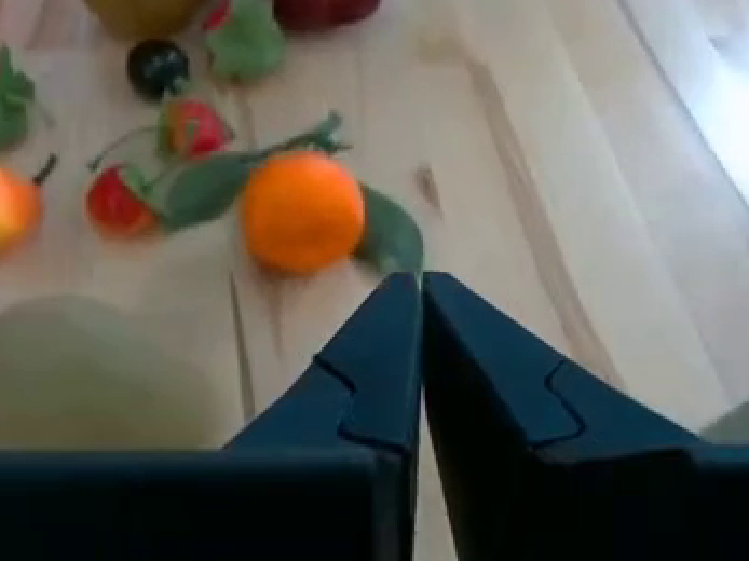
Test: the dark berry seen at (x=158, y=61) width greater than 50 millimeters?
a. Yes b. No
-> b
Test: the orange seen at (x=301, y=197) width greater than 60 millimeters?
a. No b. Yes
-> a
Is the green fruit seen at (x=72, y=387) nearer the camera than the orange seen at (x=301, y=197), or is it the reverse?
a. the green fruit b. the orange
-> a
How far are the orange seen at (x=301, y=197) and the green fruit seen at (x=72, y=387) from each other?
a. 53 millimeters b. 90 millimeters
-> b
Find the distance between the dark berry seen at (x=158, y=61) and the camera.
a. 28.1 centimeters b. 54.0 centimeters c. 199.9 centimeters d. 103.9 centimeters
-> a
